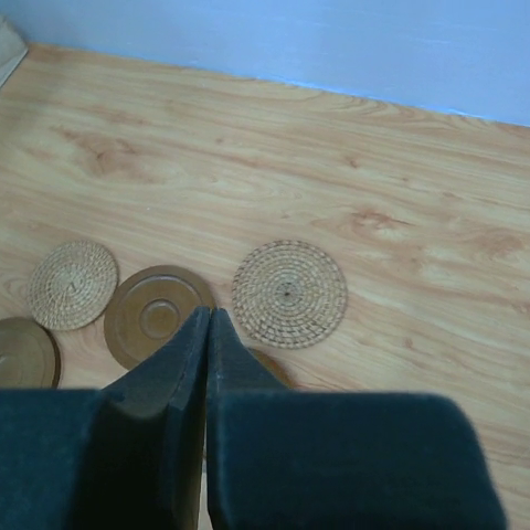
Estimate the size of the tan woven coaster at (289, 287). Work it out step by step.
Physical span: about 10.6 cm
Opposite edges: (233, 294), (347, 294)
Span in pixels = 347 - 233 = 114 px
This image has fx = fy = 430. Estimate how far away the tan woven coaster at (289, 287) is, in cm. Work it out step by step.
Distance from the camera = focal length * physical span / span in pixels = 430 * 10.6 / 114 = 40.0 cm
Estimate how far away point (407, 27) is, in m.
0.393
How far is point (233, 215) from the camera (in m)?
0.452
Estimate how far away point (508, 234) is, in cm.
40.1
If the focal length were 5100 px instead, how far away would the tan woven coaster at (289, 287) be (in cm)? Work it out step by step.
Distance from the camera = focal length * physical span / span in pixels = 5100 * 10.6 / 114 = 474.2 cm
